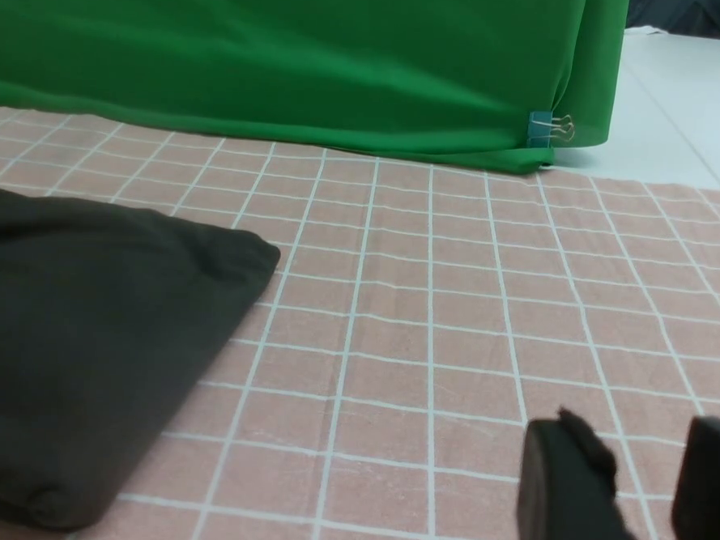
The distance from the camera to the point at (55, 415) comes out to 283 millimetres.
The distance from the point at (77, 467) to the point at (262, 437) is 83 millimetres.
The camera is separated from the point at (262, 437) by 321 millimetres.
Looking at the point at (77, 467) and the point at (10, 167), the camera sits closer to the point at (77, 467).
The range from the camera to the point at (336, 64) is 623 millimetres.
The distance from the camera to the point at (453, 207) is 536 millimetres.
